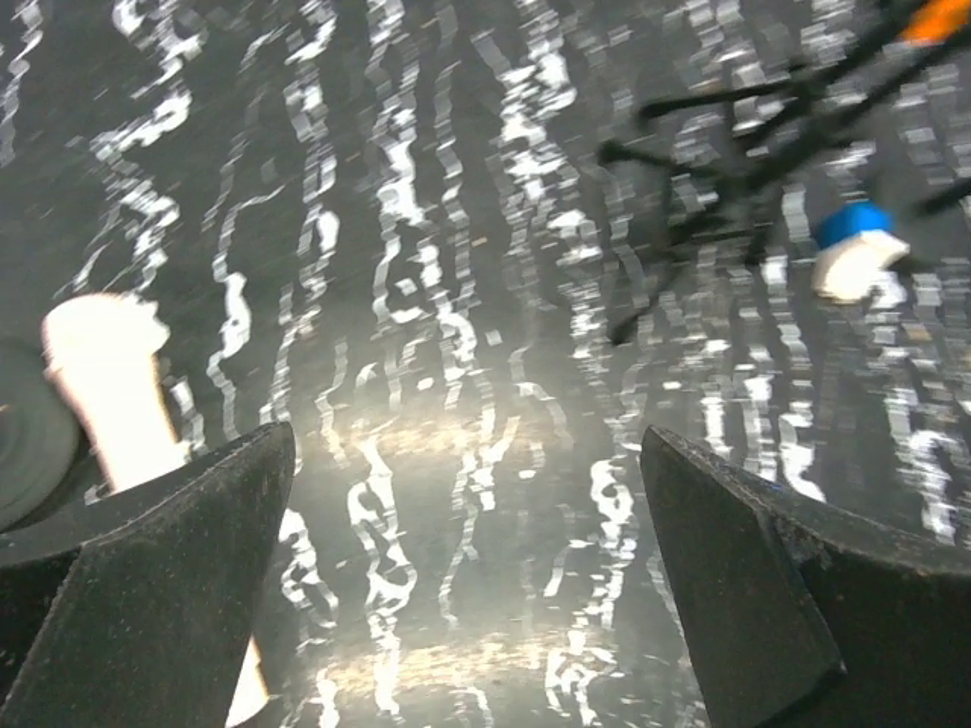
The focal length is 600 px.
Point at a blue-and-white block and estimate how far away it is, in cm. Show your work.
Location: (857, 243)
Opposite edges: (815, 289), (887, 214)
Size in the image = sqrt((887 - 815)^2 + (289 - 214)^2) = 104 px
Actual size: about 8.8 cm
Distance from the camera = focal length * actual size / size in the image = 600 * 8.8 / 104 = 50.8 cm
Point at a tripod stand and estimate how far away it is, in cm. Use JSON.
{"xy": [747, 181], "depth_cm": 37.6}
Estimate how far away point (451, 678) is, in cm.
35.3
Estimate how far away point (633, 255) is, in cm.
46.4
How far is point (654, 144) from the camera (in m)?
0.498
